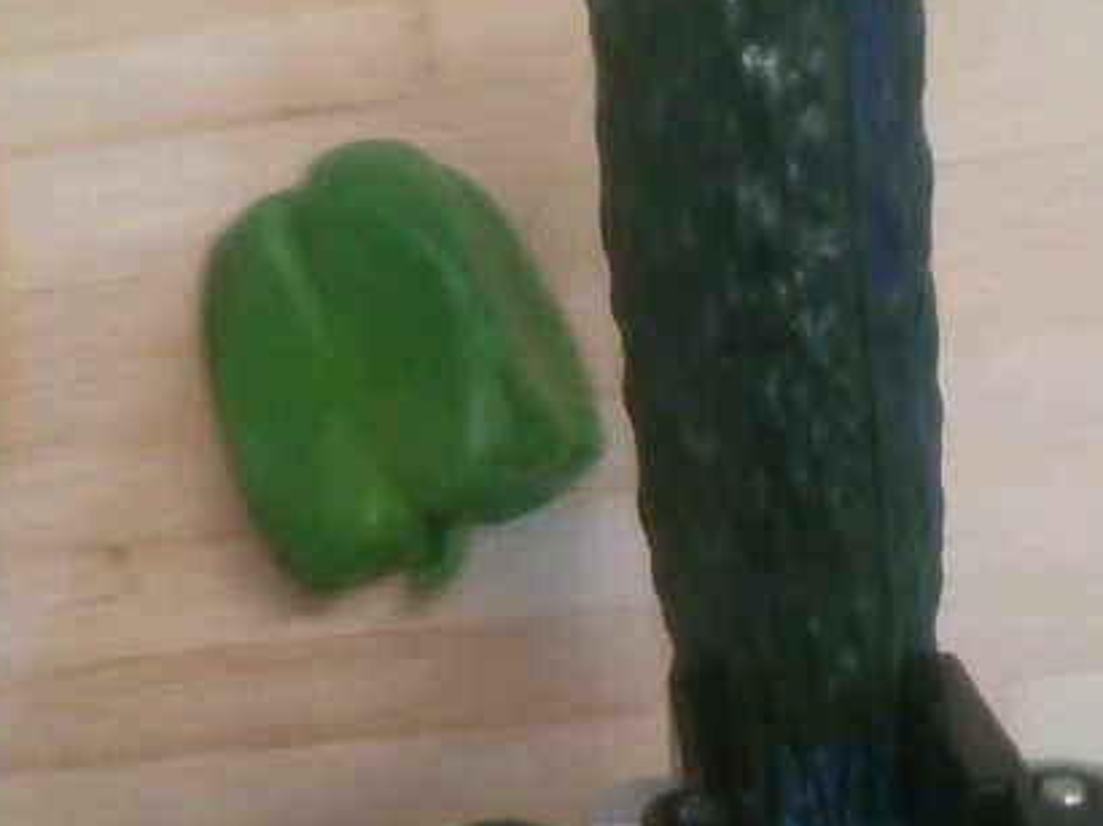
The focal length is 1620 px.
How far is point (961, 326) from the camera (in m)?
0.34
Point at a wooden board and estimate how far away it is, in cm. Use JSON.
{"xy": [57, 63], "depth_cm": 38.0}
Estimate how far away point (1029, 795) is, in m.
0.14
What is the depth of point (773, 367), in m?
0.17
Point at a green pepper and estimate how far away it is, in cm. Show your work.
Pixel: (399, 380)
Edges: (294, 189), (465, 530)
Size in the image = sqrt((465 - 294)**2 + (530 - 189)**2) = 381 px
True size ~ 7.4 cm
Distance = focal length * true size / size in the image = 1620 * 7.4 / 381 = 31.5 cm
